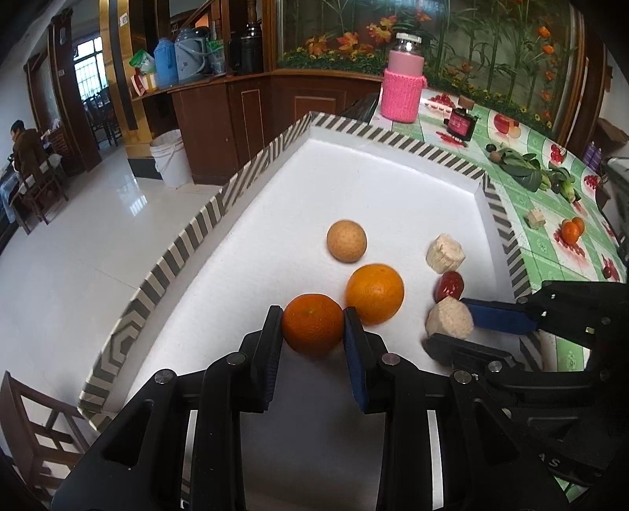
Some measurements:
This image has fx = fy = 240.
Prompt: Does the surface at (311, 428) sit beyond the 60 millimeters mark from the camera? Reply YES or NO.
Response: YES

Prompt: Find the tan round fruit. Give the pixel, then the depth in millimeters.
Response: (347, 241), 147 millimeters

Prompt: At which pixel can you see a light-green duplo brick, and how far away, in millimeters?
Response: I don't see the light-green duplo brick anywhere in the frame.

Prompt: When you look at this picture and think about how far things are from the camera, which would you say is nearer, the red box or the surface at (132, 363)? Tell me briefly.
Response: There isn't a red box in this view.

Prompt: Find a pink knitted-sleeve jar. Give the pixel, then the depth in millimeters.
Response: (403, 85), 336 millimeters

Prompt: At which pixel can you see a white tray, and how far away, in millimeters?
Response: (275, 204), 190 millimeters

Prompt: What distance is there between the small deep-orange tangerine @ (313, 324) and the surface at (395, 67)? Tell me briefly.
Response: About 458 millimeters apart.

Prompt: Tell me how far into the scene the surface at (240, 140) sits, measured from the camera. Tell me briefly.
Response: Approximately 1255 millimeters.

